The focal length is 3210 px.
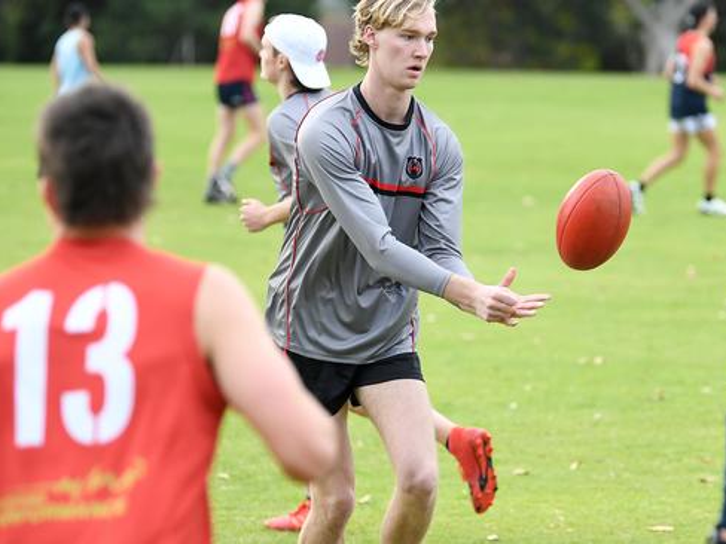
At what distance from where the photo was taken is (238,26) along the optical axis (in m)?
37.8

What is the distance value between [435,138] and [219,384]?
5824mm

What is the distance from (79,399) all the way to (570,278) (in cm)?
2249

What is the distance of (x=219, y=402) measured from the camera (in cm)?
632

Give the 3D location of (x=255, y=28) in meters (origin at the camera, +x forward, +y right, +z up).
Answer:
(37.05, -1.24, 2.80)

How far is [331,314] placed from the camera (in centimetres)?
1176

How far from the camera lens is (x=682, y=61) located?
120 feet

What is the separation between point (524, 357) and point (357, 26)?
9854 mm

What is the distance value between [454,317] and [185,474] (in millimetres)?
18876

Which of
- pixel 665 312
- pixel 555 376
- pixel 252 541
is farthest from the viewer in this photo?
pixel 665 312

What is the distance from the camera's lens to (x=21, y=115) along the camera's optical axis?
5979 centimetres

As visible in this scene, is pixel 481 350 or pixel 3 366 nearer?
pixel 3 366

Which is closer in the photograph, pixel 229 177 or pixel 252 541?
pixel 252 541

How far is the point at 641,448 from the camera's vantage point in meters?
17.1

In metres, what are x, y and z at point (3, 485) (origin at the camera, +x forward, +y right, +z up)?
(6.24, -0.70, -0.41)

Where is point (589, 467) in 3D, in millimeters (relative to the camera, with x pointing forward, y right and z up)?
(16297, 1152, -993)

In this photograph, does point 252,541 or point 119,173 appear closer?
point 119,173

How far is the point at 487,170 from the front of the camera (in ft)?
152

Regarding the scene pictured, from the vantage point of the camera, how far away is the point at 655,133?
55057 mm

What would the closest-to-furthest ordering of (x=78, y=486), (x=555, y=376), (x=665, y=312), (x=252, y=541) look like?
(x=78, y=486), (x=252, y=541), (x=555, y=376), (x=665, y=312)

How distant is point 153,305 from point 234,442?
11.1 m

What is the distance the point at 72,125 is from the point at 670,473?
33.1 feet

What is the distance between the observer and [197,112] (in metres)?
61.3
